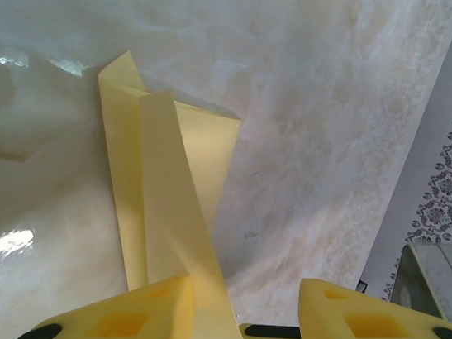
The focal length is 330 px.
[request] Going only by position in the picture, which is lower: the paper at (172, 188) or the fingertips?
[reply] the fingertips
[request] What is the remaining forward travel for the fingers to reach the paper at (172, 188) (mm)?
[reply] 13 millimeters
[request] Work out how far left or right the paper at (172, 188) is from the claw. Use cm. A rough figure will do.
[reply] 2 centimeters left
